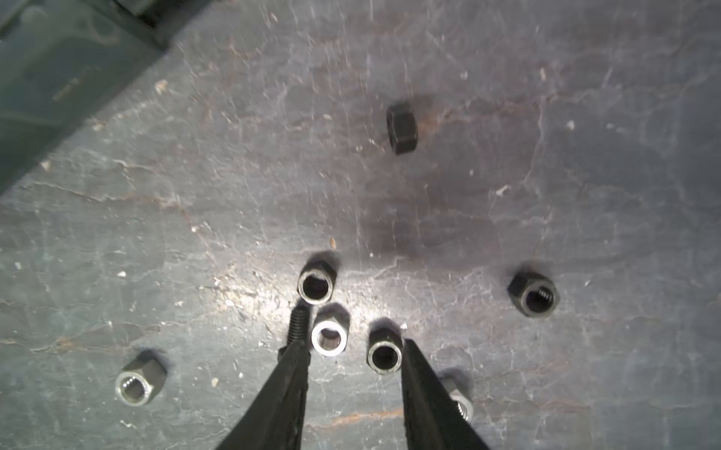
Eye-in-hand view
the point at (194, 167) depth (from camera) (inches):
5.9
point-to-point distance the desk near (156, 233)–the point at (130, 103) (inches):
2.9
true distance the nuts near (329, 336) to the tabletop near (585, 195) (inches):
6.5
